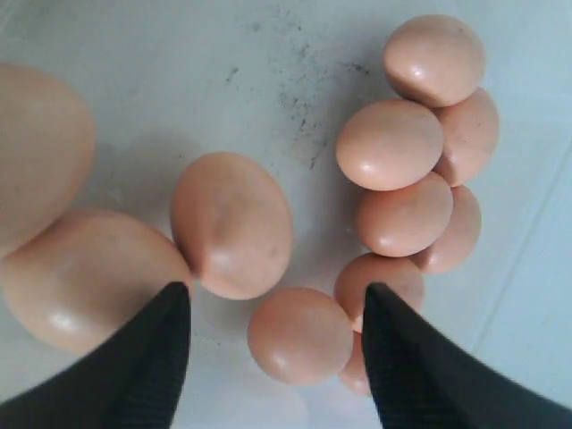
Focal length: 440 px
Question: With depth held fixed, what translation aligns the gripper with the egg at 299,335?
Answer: Depth aside, aligning with the egg at 299,335 needs a move of 8 mm right and 50 mm down.

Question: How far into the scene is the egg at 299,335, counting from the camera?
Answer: The estimated depth of the egg at 299,335 from the camera is 188 mm.

